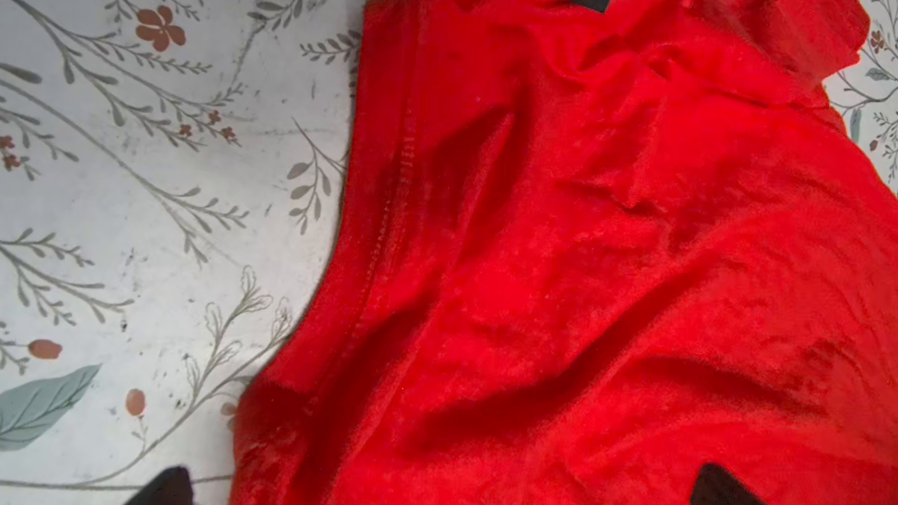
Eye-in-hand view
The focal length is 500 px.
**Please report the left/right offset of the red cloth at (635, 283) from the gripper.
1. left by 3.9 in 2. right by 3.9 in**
2.

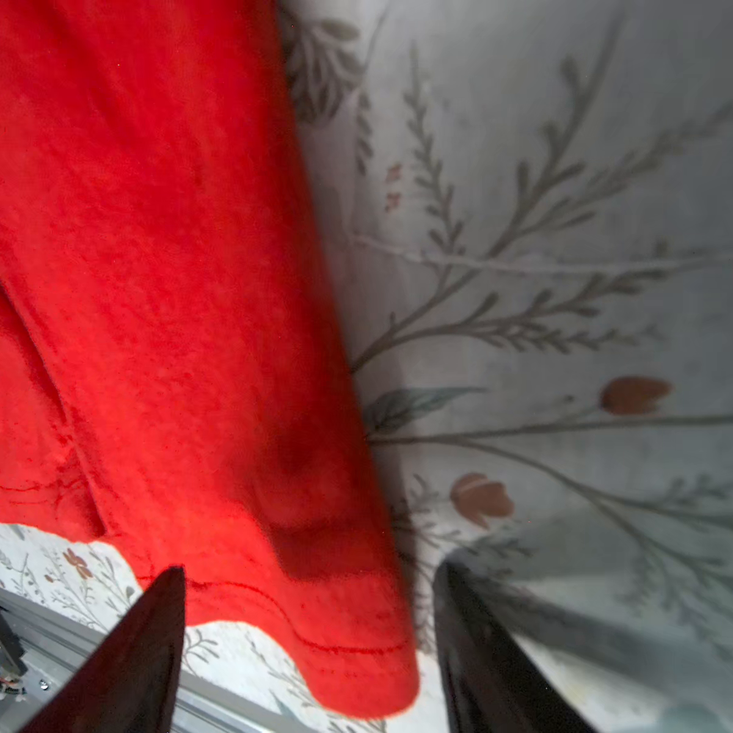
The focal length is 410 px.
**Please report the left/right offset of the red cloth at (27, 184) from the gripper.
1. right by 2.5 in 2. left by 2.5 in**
2.

